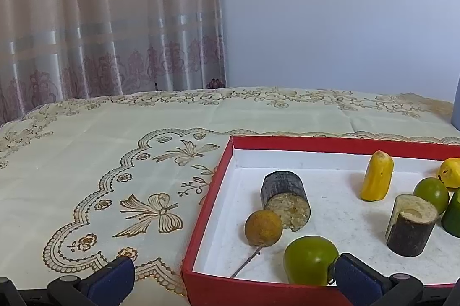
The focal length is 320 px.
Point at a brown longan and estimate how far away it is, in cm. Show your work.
Position in the image: (264, 227)
Opposite edges: (244, 231), (282, 225)
Size in pixels = √((282 − 244)² + (231 − 225)²) = 38 px
Real size ≈ 2.6 cm
Distance = focal length × real size / size in pixels = 320 × 2.6 / 38 = 21.9 cm
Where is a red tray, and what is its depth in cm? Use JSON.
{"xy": [264, 294], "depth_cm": 15.8}
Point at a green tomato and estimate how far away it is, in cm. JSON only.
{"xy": [309, 260], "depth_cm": 17.1}
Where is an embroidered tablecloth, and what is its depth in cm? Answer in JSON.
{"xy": [50, 173], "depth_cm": 33.9}
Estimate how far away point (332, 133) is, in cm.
40.0
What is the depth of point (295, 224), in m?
0.230
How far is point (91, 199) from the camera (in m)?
0.286
